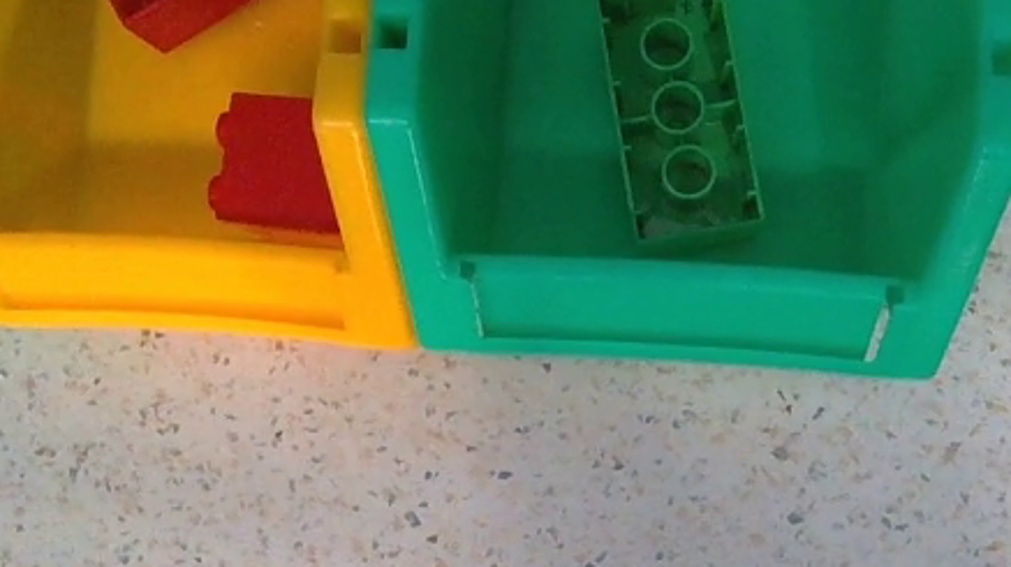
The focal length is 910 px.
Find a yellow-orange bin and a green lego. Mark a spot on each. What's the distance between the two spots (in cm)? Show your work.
Yellow-orange bin: pixel (40, 151), depth ≈ 24.0 cm
Green lego: pixel (669, 52), depth ≈ 22.6 cm
Gap across the image ≈ 16.8 cm
Depth gap = 24.0 − 22.6 = 1.4 cm
Straight-line distance = √(gap across the image² + depth gap²) = √(16.8² + 1.4²) = 16.9 cm
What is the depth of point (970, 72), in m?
0.165
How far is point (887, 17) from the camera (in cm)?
22.2
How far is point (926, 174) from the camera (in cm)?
18.6
